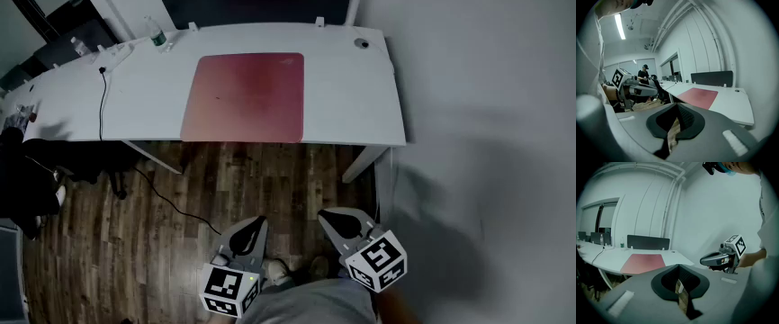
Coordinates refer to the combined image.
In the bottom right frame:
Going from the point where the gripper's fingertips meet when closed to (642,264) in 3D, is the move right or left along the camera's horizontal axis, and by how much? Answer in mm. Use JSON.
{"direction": "left", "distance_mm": 371}

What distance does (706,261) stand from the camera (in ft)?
0.490

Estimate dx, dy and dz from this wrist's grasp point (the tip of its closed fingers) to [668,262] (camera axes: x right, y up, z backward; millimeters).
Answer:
(-129, -199, -464)

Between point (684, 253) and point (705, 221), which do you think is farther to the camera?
point (684, 253)

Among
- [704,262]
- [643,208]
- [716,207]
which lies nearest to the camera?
[704,262]

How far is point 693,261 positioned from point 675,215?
3.301ft

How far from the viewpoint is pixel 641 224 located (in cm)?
76.6

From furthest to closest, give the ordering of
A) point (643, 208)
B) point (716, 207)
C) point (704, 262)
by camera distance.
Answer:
point (643, 208)
point (716, 207)
point (704, 262)

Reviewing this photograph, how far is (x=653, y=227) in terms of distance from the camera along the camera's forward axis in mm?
888

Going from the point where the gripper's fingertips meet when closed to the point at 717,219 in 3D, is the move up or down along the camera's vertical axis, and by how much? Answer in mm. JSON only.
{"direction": "up", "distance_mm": 339}

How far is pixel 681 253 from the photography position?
964 millimetres

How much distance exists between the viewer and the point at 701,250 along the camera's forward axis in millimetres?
622

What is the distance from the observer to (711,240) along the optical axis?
20.27 inches

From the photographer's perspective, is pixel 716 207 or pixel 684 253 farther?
pixel 684 253

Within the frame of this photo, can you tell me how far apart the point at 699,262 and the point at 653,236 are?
950 millimetres

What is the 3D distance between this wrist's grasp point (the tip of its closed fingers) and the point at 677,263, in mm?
527

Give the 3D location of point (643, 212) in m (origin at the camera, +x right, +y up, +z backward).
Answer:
(-0.676, 0.574, -0.728)

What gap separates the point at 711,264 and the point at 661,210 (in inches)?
45.72

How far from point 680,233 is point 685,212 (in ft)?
1.710

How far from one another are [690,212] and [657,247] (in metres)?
0.937

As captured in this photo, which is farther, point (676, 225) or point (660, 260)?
point (676, 225)

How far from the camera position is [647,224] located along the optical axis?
0.819m

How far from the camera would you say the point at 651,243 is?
2.663 feet

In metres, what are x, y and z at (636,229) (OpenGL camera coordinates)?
(-0.791, 0.246, -0.734)

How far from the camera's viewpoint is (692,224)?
0.787 m

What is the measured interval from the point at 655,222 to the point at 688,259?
0.954 meters

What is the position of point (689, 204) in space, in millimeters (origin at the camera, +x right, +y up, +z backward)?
(252, 833, -885)
